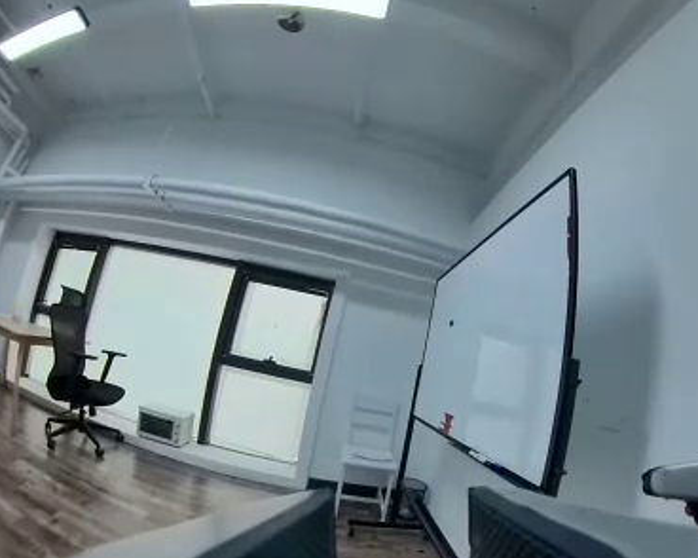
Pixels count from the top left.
Estimate how far from the lens the whiteboard @ (509, 346) is.
(A) 43 centimeters (B) 23 centimeters (C) 81 centimeters (D) 152 centimeters
C

Which is nearer in depth, pixel (152, 431) or pixel (532, 293)?
(A) pixel (152, 431) (B) pixel (532, 293)
B

Depth check: which is nearer the camera, pixel (285, 388) or pixel (440, 462)?
(A) pixel (285, 388) (B) pixel (440, 462)
B

depth of pixel (315, 359)
(A) 249 centimeters (B) 442 centimeters (C) 140 centimeters (D) 79 centimeters
A

How far does the whiteboard @ (509, 346) sit from pixel (232, 334)?
(A) 502 centimeters (B) 243 centimeters
B

I'd like to know the distance between pixel (532, 293) and pixel (152, 431).
(A) 574 centimeters (B) 285 centimeters (C) 404 centimeters
B

